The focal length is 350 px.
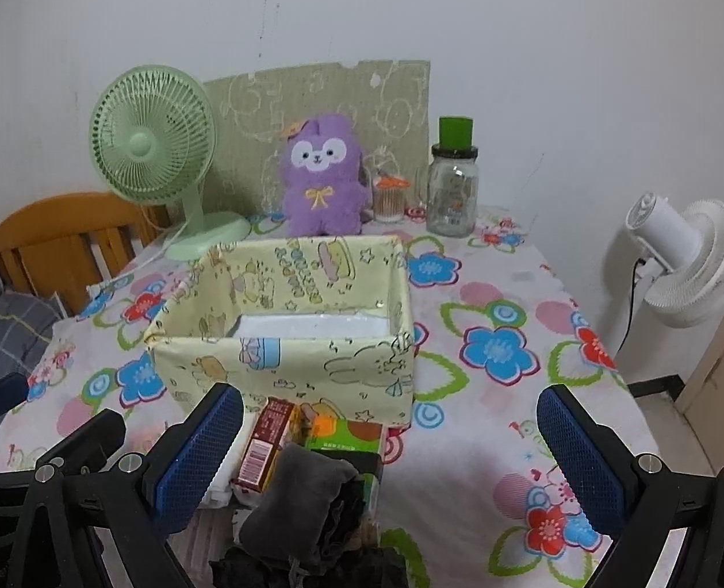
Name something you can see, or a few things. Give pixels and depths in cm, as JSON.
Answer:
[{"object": "green printed box", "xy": [344, 438], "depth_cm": 23.5}, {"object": "white floor fan", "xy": [686, 260], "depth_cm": 45.4}, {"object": "red-brown cardboard carton", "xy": [266, 444], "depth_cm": 20.6}]

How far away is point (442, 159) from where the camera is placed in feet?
1.60

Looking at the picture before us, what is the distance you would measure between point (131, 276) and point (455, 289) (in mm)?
513

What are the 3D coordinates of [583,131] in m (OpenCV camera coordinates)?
(0.431, -0.319, 0.541)

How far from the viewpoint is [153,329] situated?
23.2cm

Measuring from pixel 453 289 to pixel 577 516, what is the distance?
0.30 meters

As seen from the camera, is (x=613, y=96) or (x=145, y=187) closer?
(x=145, y=187)

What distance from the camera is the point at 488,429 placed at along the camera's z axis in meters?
0.26

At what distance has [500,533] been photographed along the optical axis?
0.598ft

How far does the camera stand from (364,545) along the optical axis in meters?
0.17

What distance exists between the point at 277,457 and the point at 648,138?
855 millimetres

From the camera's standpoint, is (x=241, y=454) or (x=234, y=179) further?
(x=234, y=179)

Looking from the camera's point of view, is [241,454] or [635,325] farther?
[635,325]

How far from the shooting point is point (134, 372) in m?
0.33

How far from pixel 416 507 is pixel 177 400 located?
0.20 metres

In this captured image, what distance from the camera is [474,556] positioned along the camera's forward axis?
17.2 centimetres

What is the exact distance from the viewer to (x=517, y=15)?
43.6 cm

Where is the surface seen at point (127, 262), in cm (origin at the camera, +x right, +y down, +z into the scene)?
(-57.4, -7.2, 72.4)
